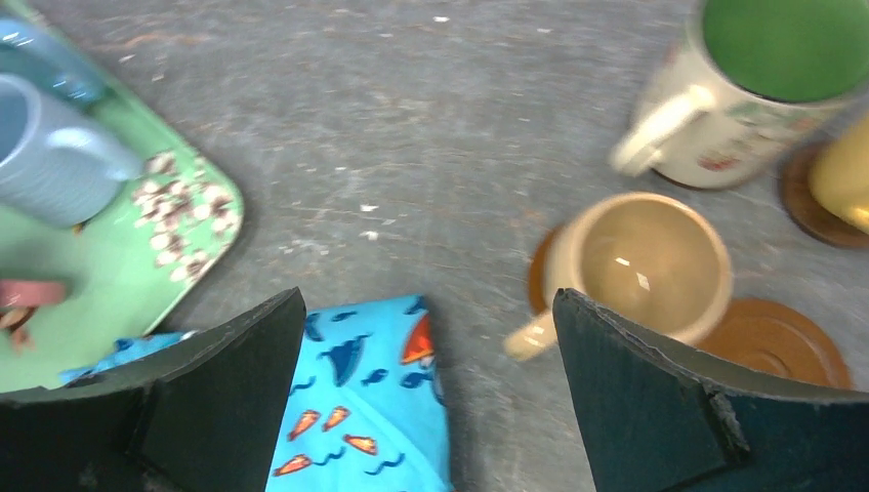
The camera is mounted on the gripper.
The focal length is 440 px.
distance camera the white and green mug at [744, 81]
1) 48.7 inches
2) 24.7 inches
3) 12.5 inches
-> 3
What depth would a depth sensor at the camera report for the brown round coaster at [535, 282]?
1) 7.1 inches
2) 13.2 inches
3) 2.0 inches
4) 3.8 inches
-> 2
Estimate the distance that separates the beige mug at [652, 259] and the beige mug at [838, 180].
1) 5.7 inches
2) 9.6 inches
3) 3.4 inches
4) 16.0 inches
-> 1
